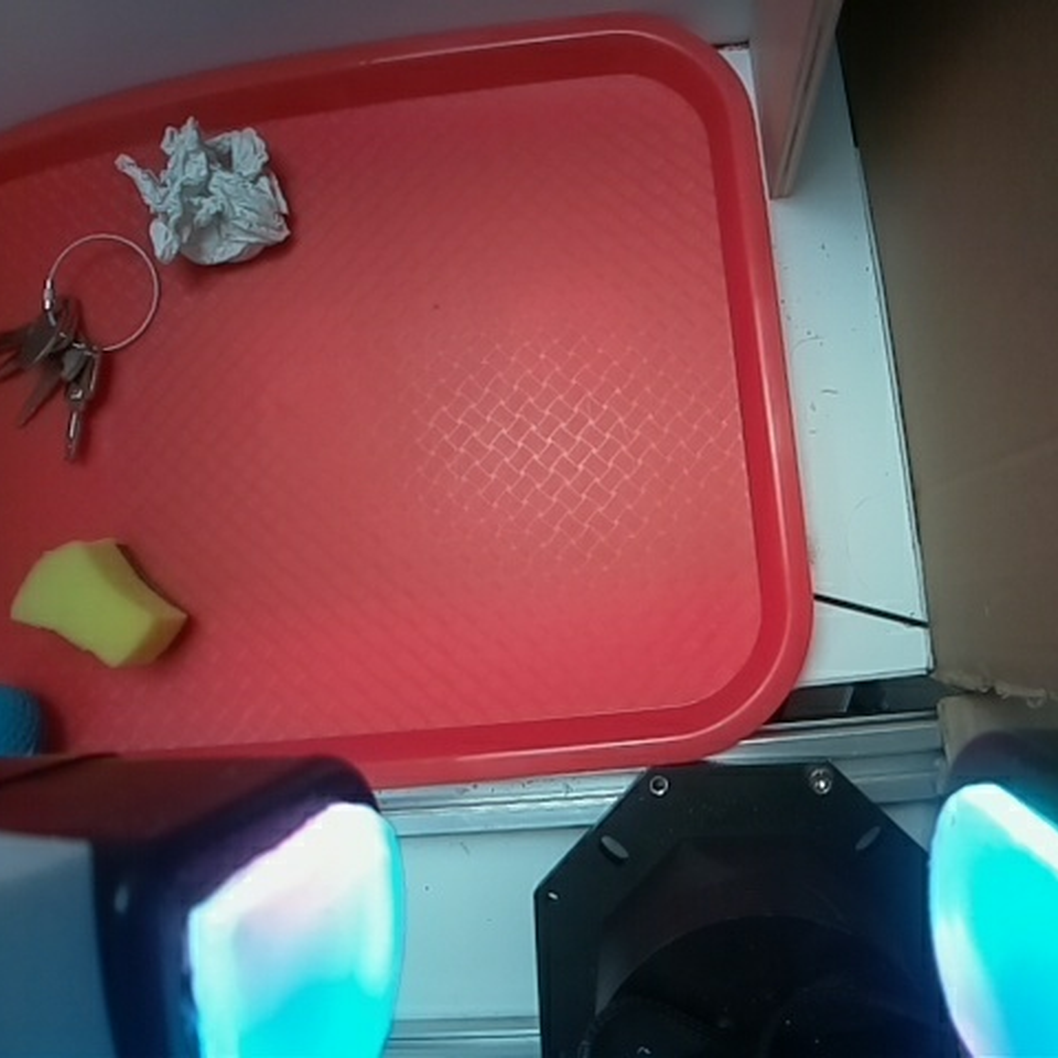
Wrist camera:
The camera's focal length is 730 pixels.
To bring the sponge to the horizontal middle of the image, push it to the right.
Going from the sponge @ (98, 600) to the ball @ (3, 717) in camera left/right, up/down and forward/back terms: 6.0 cm left, 5.4 cm down and 1.2 cm forward.
